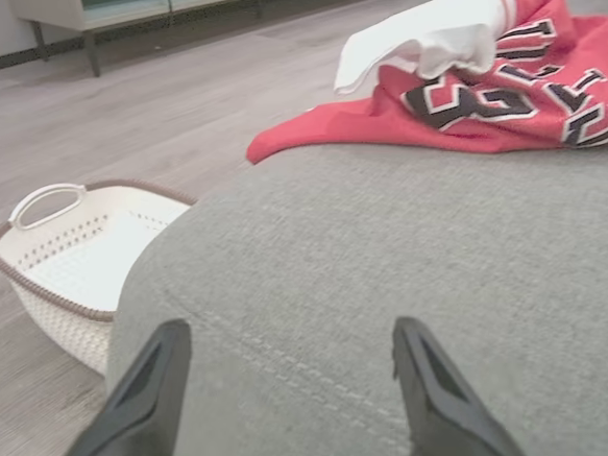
Range to pixel <508, 394>?
Approx. 7.1 inches.
Along the viewing direction, how far away is pixel <280, 110>?
Approx. 56.8 inches.
Could you check which is nearer to the camera, pixel <103, 325> or pixel <162, 38>?
Pixel <103, 325>.
I'd like to know the distance between pixel <280, 110> and pixel <508, 394>.
Approx. 52.2 inches.
Give the depth of pixel <78, 142> relative to the camera.
Approx. 49.5 inches.
Of pixel <14, 334> and pixel <452, 205>, which has the smaller depth?
Pixel <452, 205>.
